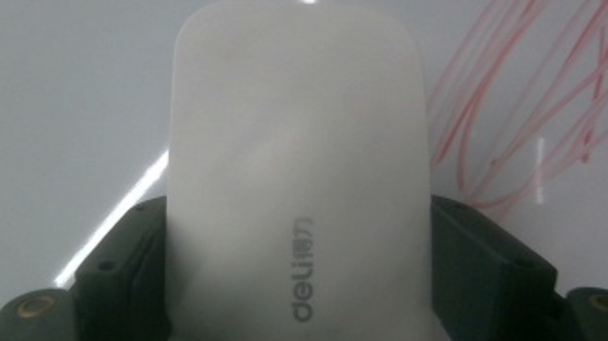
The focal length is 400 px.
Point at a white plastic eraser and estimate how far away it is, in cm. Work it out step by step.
Location: (299, 312)
Edge pixels: (167, 210), (426, 215)
Size in pixels = √((426 − 167)² + (215 − 210)²) = 259 px
True size ≈ 5.9 cm
Depth = focal length × true size / size in pixels = 400 × 5.9 / 259 = 9.1 cm
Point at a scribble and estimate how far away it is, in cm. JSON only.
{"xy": [562, 26], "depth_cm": 12.7}
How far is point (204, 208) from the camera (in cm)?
9.0
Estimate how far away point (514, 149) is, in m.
0.124
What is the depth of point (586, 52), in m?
0.127
